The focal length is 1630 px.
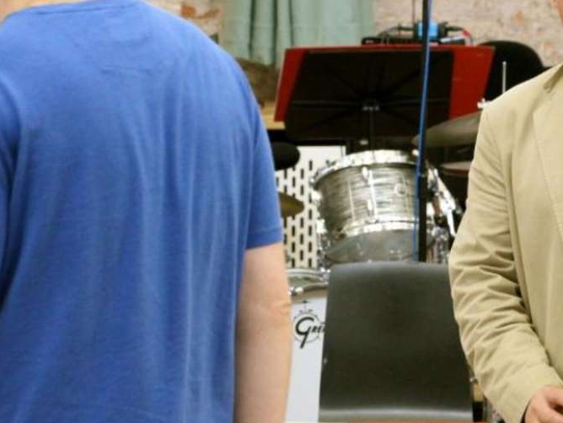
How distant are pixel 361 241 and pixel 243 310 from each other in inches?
158

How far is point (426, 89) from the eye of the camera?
16.8ft

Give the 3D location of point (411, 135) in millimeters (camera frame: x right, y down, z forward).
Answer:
(476, -277, 5971)

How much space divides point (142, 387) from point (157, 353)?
42mm

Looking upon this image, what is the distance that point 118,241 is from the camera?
70.2 inches

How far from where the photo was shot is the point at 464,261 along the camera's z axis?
2.69m

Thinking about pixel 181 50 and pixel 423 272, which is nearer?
pixel 181 50

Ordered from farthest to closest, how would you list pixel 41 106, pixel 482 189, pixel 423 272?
pixel 423 272 → pixel 482 189 → pixel 41 106

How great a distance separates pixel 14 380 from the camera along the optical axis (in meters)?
1.76

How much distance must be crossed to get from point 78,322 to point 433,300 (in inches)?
117

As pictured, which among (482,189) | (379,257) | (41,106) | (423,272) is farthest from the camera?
(379,257)

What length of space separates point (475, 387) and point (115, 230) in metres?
4.63

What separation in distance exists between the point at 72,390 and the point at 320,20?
6.42 meters

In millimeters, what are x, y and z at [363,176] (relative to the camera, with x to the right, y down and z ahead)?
(307, -129, 6100)

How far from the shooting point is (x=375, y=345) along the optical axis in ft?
15.4

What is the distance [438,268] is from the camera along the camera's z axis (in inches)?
185

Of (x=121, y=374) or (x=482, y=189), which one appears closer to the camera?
(x=121, y=374)

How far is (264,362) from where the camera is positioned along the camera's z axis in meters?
2.00

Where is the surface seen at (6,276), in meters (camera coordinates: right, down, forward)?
(-0.30, 0.07, 1.77)

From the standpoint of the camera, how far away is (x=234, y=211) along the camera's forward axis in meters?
1.94

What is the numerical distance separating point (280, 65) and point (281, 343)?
6.31 meters

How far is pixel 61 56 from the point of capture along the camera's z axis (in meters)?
1.76

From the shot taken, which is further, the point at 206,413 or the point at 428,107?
the point at 428,107
